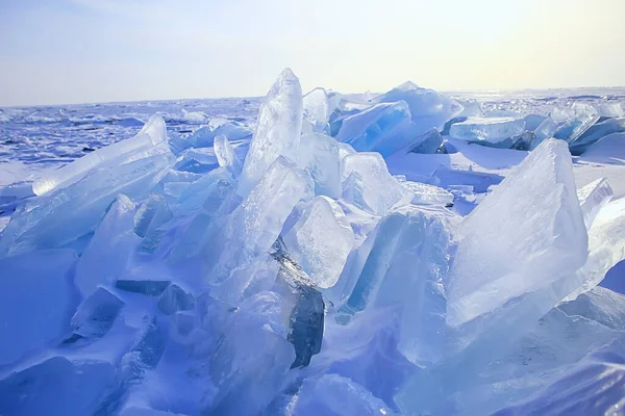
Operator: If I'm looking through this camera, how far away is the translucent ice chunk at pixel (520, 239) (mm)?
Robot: 1671mm
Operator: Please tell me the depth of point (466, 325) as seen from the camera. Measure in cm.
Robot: 171.0cm
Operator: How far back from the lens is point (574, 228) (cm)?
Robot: 151.8cm
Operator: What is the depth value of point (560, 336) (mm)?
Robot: 1773mm
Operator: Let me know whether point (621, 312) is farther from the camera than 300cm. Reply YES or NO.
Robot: NO
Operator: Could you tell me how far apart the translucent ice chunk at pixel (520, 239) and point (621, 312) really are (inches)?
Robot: 23.7in
